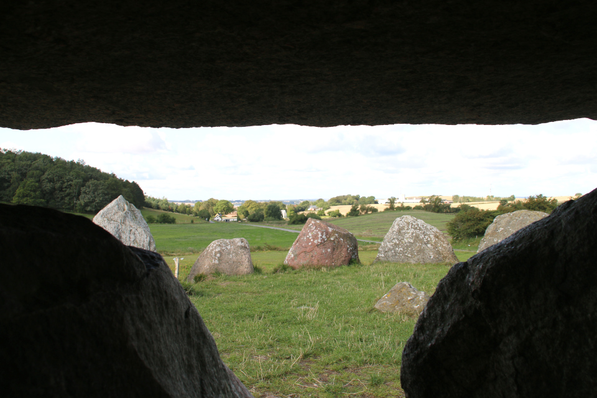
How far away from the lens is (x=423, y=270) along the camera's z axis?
1255 centimetres

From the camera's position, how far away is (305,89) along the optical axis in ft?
8.16

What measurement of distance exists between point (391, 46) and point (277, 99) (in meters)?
1.00

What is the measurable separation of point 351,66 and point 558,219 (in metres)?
1.41

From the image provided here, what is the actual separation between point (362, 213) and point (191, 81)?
55198 millimetres

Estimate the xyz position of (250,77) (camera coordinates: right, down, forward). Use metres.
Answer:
(-0.27, -0.70, 2.28)

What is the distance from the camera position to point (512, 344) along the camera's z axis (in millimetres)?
2201

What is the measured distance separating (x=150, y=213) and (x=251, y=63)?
4744 cm

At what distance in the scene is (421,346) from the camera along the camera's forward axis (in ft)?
8.94

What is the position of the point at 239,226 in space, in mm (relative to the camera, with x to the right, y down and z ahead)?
(-7591, 3494, 51094)

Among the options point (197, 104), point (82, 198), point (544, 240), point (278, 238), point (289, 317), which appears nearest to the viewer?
point (544, 240)

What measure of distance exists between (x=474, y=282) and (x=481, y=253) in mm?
297

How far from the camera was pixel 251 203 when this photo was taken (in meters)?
71.0

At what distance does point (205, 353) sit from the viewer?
239 cm

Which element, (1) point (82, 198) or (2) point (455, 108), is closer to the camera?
(2) point (455, 108)

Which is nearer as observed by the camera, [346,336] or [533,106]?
[533,106]

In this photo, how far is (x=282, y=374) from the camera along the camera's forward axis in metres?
4.66

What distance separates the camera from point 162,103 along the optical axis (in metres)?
2.73

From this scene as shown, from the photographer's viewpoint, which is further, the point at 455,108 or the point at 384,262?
the point at 384,262

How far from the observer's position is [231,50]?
1.91m

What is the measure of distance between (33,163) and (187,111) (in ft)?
24.6

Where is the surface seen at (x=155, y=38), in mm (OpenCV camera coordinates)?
(-636, -713, 1754)

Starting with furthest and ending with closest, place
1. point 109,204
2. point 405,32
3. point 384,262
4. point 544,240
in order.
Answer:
point 384,262 → point 109,204 → point 544,240 → point 405,32
